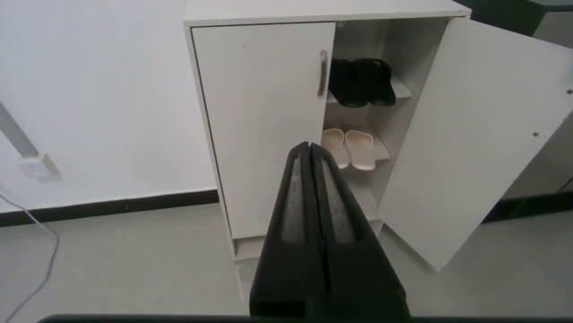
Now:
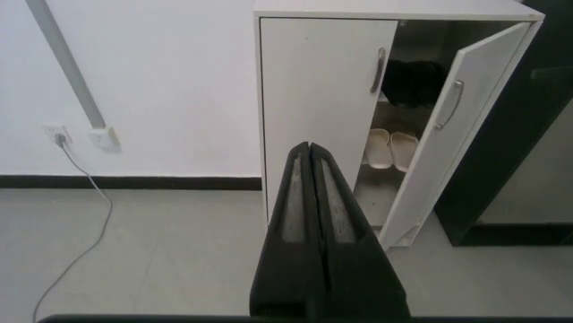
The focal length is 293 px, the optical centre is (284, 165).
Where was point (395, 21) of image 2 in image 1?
[333, 23]
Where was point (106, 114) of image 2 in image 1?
[37, 140]
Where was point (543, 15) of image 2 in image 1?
[469, 10]
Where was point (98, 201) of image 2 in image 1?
[42, 236]
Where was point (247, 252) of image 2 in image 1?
[214, 269]
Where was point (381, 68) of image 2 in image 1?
[325, 70]
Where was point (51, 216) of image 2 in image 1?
out of view
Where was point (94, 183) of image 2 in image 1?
[33, 217]
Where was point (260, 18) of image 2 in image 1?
[192, 28]
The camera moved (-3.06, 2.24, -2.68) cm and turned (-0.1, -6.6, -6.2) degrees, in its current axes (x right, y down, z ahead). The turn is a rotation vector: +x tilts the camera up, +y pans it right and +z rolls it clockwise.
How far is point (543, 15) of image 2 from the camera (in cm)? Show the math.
Same point in image 1: (469, 10)
Lens distortion: small
With the camera's turn undone = (469, 10) rotated by (0.1, 6.6, 6.2) degrees = (538, 20)
Disparity in x = 538 - 543 = -5 px, too small to triangulate
Estimated depth: about 55.4 cm
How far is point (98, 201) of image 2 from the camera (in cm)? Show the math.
Same point in image 1: (42, 236)
Lens distortion: small
With the camera's turn undone = (42, 236) rotated by (0.1, 6.6, 6.2) degrees = (89, 207)
Disparity in x = 89 - 98 = -9 px, too small to triangulate
Estimated depth: about 125.8 cm
